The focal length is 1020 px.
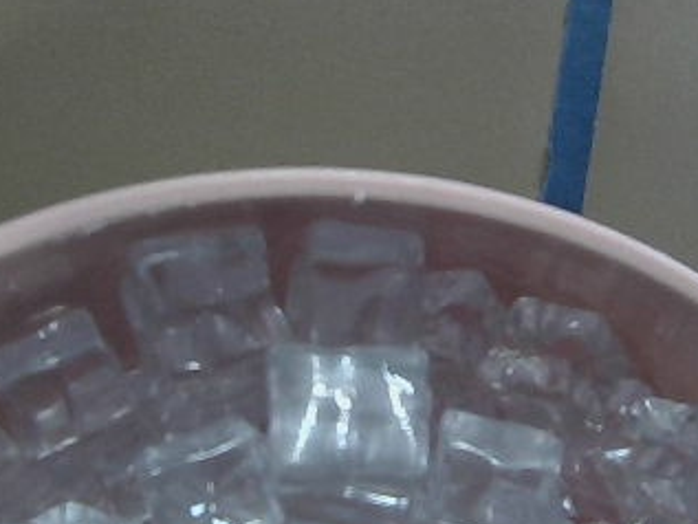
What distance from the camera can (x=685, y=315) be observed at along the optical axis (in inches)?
5.49

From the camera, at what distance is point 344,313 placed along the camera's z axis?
172mm

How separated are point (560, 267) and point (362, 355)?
0.033 m

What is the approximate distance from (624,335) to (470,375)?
0.028 metres

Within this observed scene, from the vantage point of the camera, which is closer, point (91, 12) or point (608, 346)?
point (608, 346)

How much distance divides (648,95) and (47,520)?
151 millimetres

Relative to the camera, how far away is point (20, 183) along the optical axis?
8.64 inches

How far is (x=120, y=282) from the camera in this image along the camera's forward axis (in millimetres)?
170

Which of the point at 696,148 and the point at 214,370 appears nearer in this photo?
the point at 214,370

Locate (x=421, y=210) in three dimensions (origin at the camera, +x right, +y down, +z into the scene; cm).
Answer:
(0.9, -0.7, 12.9)

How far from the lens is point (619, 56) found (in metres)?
0.223

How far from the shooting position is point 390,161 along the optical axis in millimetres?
224

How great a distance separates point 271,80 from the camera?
8.63 inches

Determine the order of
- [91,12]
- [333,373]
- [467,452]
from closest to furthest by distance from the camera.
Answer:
[333,373], [467,452], [91,12]

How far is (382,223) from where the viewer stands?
166mm

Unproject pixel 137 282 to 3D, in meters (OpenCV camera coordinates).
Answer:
(-0.034, 0.003, 0.168)

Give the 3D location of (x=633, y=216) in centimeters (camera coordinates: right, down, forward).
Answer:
(6.5, -1.0, 23.0)

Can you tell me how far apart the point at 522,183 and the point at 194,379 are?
9.2 cm

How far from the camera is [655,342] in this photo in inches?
6.47

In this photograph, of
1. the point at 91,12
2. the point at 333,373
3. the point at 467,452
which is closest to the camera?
the point at 333,373

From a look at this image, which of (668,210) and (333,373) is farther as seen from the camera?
(668,210)

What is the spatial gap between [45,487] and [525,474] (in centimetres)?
8.3

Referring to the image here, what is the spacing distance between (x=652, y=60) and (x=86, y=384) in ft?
0.453
